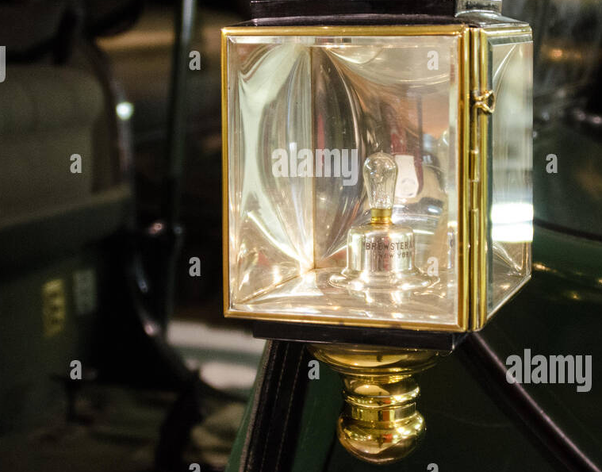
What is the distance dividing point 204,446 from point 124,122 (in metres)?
0.82

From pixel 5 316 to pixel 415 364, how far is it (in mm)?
1375

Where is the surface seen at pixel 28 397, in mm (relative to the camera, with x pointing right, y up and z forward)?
(-563, -333, 2070)

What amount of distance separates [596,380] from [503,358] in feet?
0.30

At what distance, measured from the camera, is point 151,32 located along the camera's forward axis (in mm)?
3942

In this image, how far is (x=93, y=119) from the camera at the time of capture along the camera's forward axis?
231cm

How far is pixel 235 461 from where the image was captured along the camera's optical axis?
1.02 metres

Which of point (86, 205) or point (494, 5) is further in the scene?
point (86, 205)

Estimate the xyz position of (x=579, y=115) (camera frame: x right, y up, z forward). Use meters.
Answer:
(0.54, 0.24, 1.92)

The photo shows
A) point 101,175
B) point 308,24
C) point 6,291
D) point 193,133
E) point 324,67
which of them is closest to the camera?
point 308,24

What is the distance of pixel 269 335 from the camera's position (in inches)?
29.4

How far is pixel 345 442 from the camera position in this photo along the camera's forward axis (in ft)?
2.67

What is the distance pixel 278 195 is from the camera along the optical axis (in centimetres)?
85

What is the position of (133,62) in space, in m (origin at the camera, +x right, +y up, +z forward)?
(-0.61, 0.64, 3.63)

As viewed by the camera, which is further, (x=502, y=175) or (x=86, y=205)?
(x=86, y=205)

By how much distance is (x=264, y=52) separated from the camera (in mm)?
771

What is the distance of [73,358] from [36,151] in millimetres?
482

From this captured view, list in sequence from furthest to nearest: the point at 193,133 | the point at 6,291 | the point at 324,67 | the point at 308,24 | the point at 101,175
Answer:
the point at 193,133 → the point at 101,175 → the point at 6,291 → the point at 324,67 → the point at 308,24

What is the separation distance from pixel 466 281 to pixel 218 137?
121 inches

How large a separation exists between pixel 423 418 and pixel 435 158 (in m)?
0.22

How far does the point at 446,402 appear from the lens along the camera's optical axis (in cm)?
98

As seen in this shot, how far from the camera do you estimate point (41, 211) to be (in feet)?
6.75

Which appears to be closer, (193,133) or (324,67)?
(324,67)
